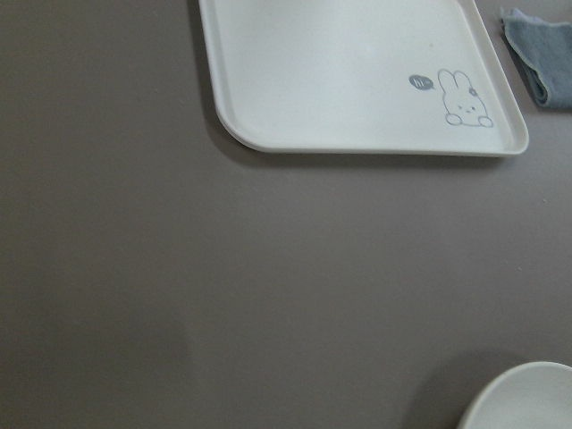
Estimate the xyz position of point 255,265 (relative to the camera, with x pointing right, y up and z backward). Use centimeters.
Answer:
(-2.0, -3.1, -26.6)

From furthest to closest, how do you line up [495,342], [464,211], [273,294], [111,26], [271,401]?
1. [464,211]
2. [495,342]
3. [111,26]
4. [273,294]
5. [271,401]

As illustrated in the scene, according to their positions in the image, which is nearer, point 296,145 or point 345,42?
point 296,145

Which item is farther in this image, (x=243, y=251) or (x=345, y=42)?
(x=345, y=42)

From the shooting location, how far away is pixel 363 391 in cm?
26.2

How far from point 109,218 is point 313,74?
19.9cm

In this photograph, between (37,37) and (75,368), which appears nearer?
(75,368)

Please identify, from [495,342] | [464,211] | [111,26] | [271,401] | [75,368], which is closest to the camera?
[75,368]

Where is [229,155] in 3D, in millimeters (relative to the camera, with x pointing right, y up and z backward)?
(-40, 43, -287)

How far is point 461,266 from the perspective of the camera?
329 millimetres

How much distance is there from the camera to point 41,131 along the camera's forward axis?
0.808ft

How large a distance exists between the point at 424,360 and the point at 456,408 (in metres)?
0.037

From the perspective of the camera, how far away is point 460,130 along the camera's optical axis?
0.384 m

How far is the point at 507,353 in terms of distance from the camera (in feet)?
1.032

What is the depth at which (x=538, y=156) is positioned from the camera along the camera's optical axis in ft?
1.370

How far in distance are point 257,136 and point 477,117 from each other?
23.1 cm

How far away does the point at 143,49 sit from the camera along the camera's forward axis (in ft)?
0.958

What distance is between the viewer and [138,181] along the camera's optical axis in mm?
257

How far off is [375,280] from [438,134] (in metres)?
0.158

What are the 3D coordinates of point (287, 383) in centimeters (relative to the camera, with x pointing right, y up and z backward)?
(0.1, -9.9, -24.6)

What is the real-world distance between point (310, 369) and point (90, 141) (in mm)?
194

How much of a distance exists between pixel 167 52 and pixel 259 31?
8.1 cm

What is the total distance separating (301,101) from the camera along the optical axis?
328 millimetres
